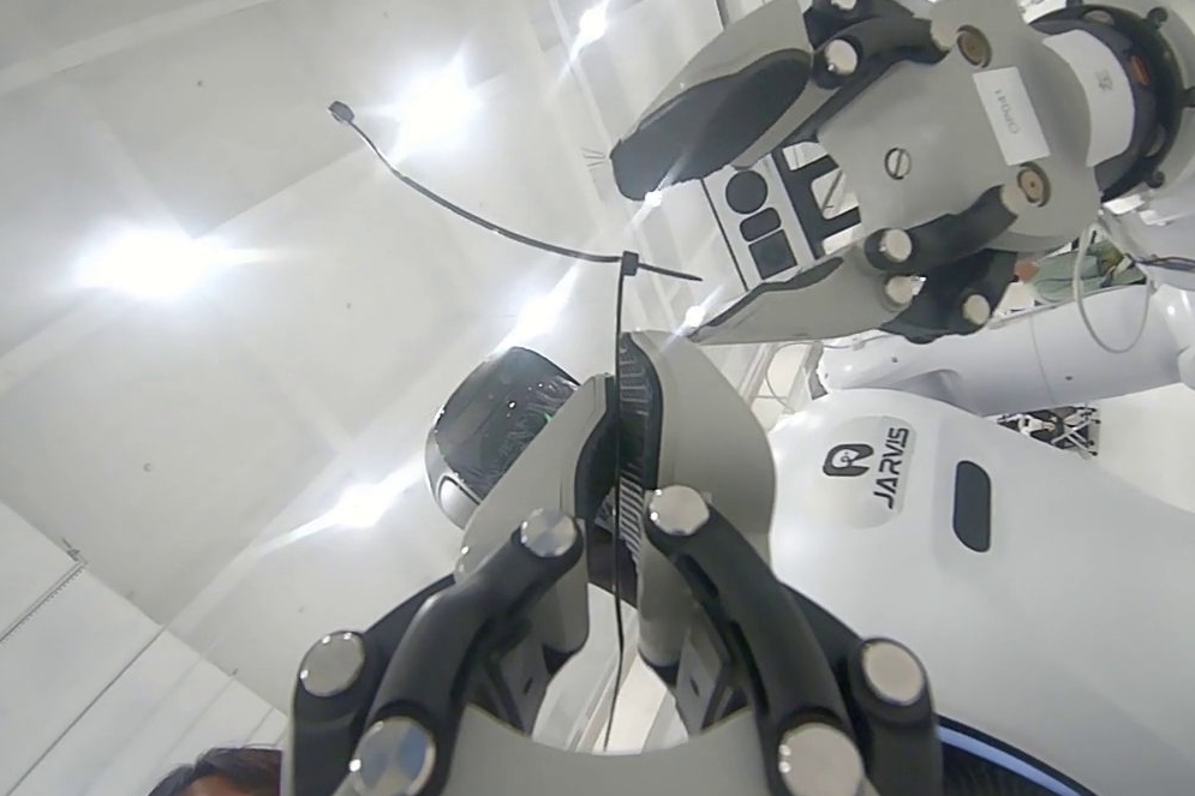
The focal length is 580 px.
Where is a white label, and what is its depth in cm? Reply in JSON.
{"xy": [1002, 90], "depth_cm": 15.0}
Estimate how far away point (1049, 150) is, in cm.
15.1
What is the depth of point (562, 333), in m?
4.81
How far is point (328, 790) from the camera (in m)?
0.06
